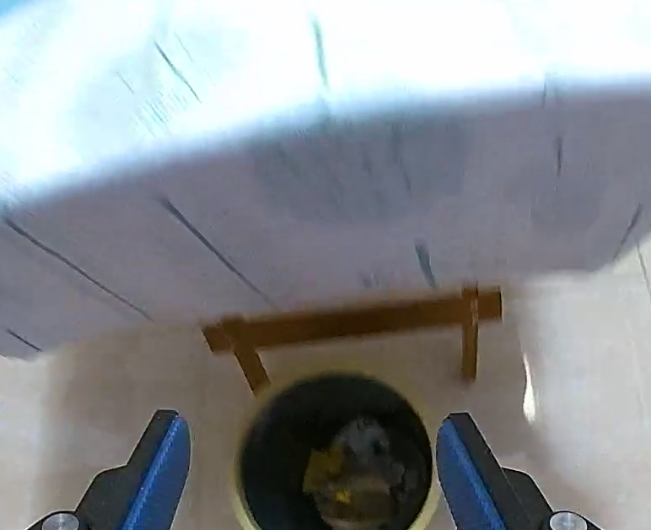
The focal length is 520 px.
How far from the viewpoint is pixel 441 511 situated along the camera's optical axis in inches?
26.83

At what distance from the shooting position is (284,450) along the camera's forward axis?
2.104 ft

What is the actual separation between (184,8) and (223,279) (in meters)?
0.151

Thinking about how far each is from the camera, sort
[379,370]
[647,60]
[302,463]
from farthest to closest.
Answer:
1. [379,370]
2. [302,463]
3. [647,60]

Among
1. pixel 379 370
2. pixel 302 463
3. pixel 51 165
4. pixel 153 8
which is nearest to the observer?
pixel 51 165

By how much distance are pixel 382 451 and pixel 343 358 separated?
0.592 ft

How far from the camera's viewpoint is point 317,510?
2.184ft

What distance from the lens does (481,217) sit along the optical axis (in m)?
0.233

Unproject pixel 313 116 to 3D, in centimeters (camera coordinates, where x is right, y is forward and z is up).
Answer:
(-0.4, 18.7, 5.5)

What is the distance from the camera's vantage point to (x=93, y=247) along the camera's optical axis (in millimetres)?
244

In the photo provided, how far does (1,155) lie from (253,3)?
15.6 cm

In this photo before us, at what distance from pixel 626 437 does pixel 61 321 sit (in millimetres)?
745

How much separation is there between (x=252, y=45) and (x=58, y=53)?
142 millimetres

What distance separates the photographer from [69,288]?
0.280 m

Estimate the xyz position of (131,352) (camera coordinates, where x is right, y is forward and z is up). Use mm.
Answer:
(-369, 931, -163)

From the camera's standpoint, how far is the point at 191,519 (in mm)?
765

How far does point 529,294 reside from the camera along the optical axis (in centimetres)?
78.4

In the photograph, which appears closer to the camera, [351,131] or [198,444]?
[351,131]

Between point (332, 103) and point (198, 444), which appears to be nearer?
point (332, 103)

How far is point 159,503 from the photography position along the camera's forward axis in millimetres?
92

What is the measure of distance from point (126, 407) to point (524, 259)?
816mm

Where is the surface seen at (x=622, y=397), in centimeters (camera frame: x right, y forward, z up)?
(45.2, 67.8, -19.4)

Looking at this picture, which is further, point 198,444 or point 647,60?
point 198,444
